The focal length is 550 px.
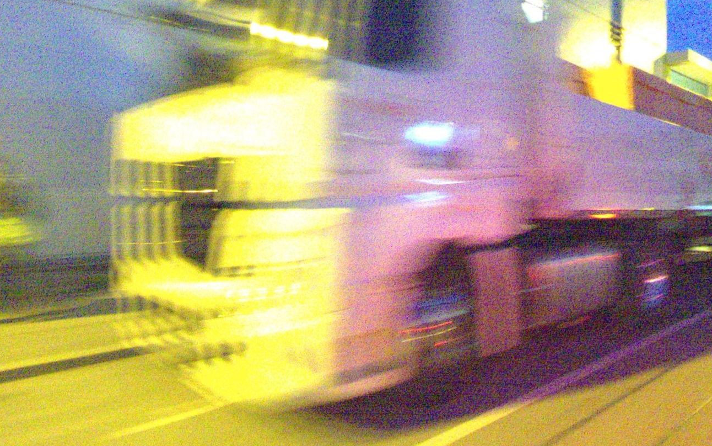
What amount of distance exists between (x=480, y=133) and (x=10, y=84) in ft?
22.5

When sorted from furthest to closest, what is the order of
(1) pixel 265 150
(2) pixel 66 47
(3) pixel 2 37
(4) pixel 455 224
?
(2) pixel 66 47 → (3) pixel 2 37 → (4) pixel 455 224 → (1) pixel 265 150

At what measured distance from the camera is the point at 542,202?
4.95m

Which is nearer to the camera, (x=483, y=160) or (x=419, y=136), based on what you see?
(x=419, y=136)

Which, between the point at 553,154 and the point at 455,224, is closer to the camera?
the point at 455,224

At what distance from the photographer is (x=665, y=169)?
6.58 m

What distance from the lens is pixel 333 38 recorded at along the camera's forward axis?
304cm

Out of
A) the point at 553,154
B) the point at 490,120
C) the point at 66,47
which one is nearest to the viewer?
the point at 490,120

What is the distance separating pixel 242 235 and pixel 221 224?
35cm

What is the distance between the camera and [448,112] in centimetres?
385

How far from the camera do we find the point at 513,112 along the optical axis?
439 cm

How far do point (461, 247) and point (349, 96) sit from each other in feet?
5.95

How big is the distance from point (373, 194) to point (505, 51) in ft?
5.72

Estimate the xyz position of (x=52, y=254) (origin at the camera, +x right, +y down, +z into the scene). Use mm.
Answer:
(-4641, 473, 8022)

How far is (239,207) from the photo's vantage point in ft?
11.1

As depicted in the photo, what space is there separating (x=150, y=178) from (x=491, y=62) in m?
2.87

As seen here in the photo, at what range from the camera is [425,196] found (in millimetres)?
3722

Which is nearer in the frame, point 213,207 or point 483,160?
point 213,207

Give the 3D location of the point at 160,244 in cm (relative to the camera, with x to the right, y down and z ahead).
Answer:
(-155, 16, 423)

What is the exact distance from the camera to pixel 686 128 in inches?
283

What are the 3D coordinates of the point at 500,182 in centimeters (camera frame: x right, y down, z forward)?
(109, -30, 430)

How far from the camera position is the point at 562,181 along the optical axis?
4.90m

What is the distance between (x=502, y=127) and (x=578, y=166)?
3.69 feet
